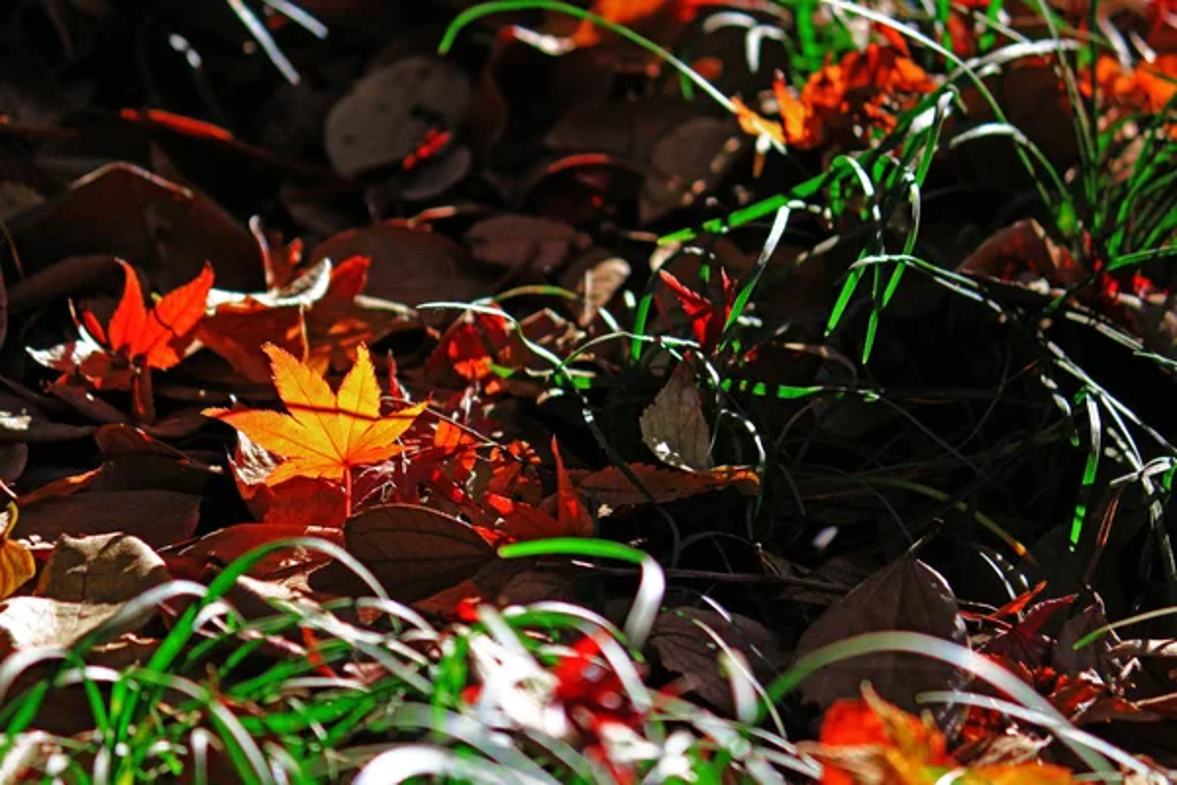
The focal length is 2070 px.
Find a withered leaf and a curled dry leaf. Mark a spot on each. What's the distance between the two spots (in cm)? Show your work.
Withered leaf: pixel (114, 515), depth ≈ 59.4 cm
Curled dry leaf: pixel (883, 613), depth ≈ 55.0 cm
Difference across the image ≈ 21.6 cm
Depth difference = 59.4 - 55.0 = 4.4 cm
Distance = sqrt(difference across the image^2 + depth difference^2) = sqrt(21.6^2 + 4.4^2) = 22.0 cm
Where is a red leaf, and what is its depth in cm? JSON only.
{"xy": [155, 322], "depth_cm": 63.1}
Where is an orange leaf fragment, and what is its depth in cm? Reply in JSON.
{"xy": [322, 420], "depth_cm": 56.4}
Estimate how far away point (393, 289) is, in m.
0.729
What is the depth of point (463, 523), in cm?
56.6
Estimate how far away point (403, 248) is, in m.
0.745
